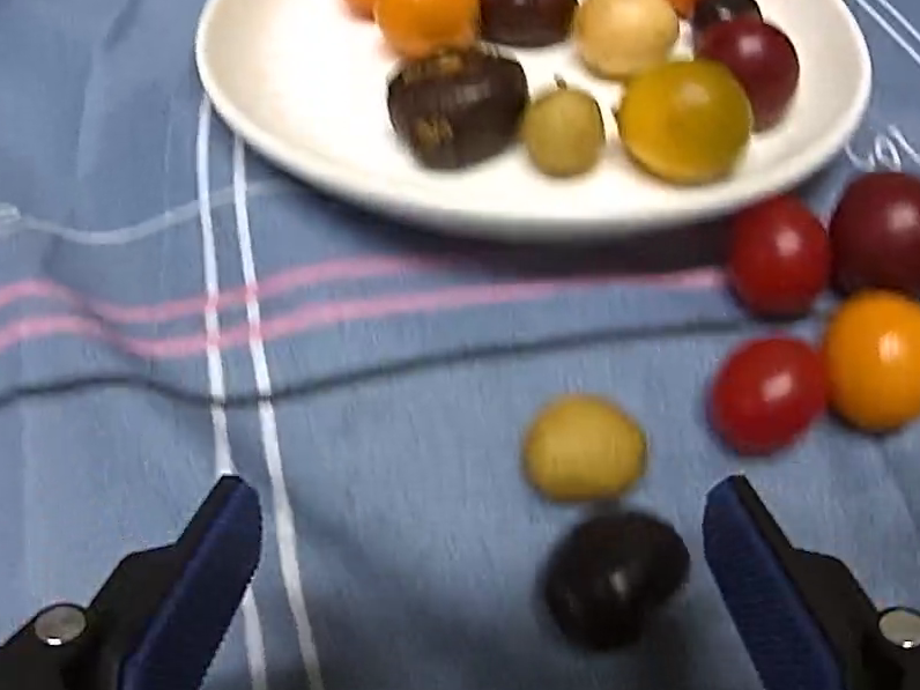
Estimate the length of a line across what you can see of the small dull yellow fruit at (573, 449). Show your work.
Actual span: about 2.8 cm
Opposite edges: (521, 449), (647, 449)
Apparent span = 647 - 521 = 126 px
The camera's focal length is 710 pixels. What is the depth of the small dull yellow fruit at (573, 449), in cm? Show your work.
Depth = focal length * actual span / apparent span = 710 * 2.8 / 126 = 15.8 cm
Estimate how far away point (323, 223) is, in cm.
21.1
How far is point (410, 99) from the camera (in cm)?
21.2
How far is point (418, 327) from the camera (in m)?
0.191
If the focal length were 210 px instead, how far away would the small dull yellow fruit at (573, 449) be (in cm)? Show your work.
Depth = focal length * actual span / apparent span = 210 * 2.8 / 126 = 4.7 cm
